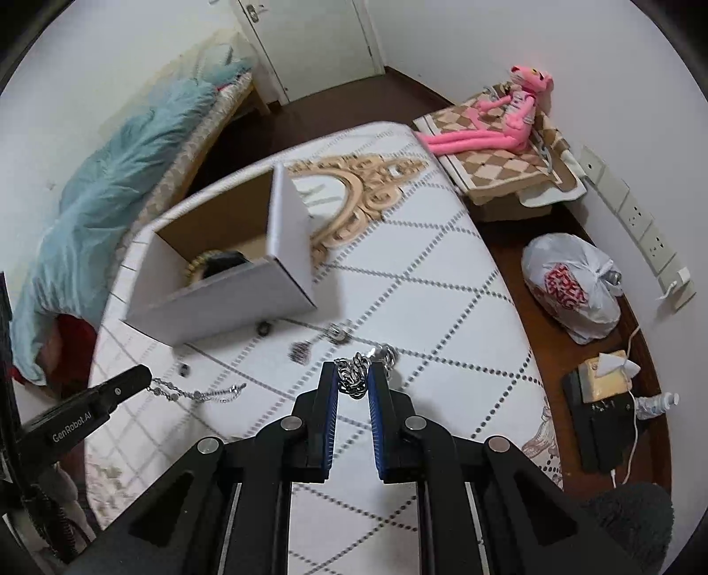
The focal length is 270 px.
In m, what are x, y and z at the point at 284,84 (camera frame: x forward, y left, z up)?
(1.677, 0.558, 1.781)

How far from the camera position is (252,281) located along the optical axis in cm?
17.7

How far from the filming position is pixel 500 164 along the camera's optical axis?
546mm

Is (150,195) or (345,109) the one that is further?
(345,109)

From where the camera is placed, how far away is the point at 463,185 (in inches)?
22.26

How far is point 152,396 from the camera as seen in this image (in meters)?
0.224

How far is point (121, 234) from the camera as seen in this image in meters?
0.427

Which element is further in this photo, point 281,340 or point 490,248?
point 490,248

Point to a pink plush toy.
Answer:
(500, 120)

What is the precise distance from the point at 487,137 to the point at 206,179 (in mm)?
1604

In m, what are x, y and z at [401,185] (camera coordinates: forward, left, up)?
(0.264, -0.051, 0.120)

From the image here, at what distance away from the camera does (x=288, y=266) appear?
17.9 centimetres

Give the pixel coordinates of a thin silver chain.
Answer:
(196, 395)

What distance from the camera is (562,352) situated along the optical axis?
507 millimetres

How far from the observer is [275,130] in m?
1.537

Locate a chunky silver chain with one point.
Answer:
(354, 378)

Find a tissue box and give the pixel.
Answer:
(606,372)

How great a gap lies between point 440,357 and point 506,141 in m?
0.701

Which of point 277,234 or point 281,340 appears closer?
point 277,234

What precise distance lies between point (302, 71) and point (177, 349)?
7.717 ft

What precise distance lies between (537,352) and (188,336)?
2.215 ft

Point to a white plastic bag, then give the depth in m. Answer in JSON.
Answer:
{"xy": [571, 288], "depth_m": 0.408}
